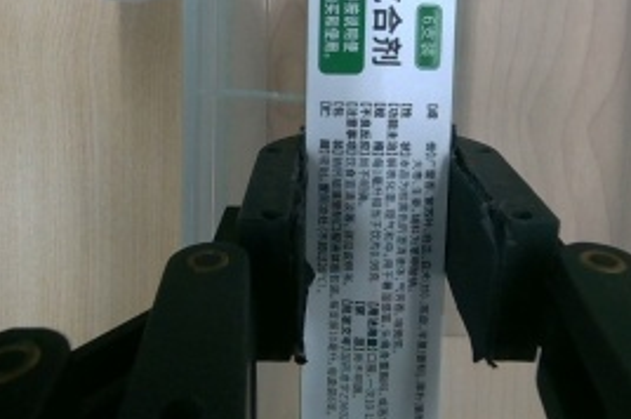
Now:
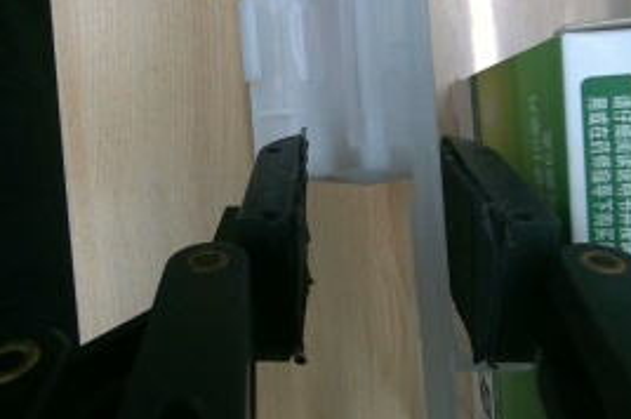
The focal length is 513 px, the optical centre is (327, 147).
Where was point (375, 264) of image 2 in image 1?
[224, 133]
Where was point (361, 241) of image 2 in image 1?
[213, 110]
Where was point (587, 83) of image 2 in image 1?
out of view
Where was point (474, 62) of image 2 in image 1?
out of view
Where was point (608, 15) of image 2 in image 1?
out of view
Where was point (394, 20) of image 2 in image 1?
out of view
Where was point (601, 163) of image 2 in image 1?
out of view
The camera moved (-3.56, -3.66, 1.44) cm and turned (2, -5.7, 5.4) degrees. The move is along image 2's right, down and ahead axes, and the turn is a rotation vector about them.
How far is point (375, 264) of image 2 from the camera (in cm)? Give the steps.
Match in image 1: (224, 133)
Lens distortion: small
With the camera's turn undone = (224, 133) rotated by (-2, 5.7, -5.4) degrees = (276, 158)
Shift in y = 158 - 264 = -106 px
Pixels from centre = 158 - 147 = 11 px
Depth = (focal length * move down - pixels from centre * move ahead) / shift = (513 * (-3.66) - 11 * 1.44) / (-106) = (-1877.58 - 15.84) / (-106) = -1893.42 / (-106) = 17.9 cm
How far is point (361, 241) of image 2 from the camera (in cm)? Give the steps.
Match in image 1: (213, 110)
Lens distortion: small
With the camera's turn undone = (213, 110) rotated by (-2, 5.7, -5.4) degrees = (264, 137)
Shift in y = 137 - 241 = -104 px
Pixels from centre = 137 - 147 = -10 px
Depth = (focal length * move down - pixels from centre * move ahead) / shift = (513 * (-3.66) - (-10) * 1.44) / (-104) = (-1877.58 - (-14.4)) / (-104) = -1863.18 / (-104) = 17.9 cm
